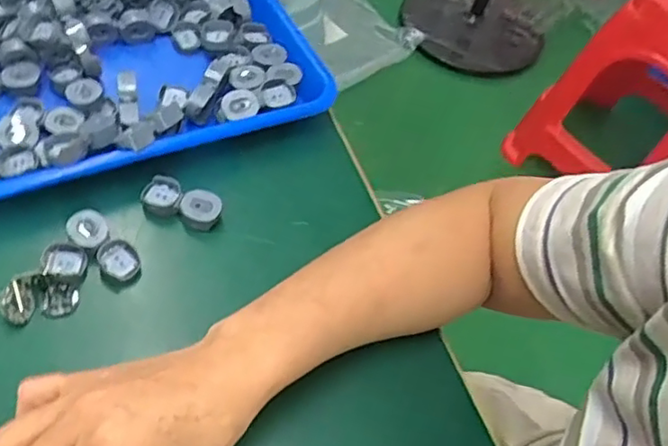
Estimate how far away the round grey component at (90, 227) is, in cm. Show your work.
Edge pixels: (65, 229), (109, 229)
Actual size ≈ 3.0 cm
Size in pixels = 109 - 65 = 44 px
Focal length ≈ 630 px
Depth = focal length × actual size / size in pixels = 630 × 3.0 / 44 = 43.0 cm
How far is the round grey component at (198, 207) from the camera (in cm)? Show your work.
Edge pixels: (178, 210), (222, 210)
Actual size ≈ 3.1 cm
Size in pixels = 222 - 178 = 44 px
Depth = focal length × actual size / size in pixels = 630 × 3.1 / 44 = 44.4 cm
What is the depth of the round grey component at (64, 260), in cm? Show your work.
Edge pixels: (40, 260), (88, 260)
Actual size ≈ 3.2 cm
Size in pixels = 88 - 40 = 48 px
Depth = focal length × actual size / size in pixels = 630 × 3.2 / 48 = 42.0 cm
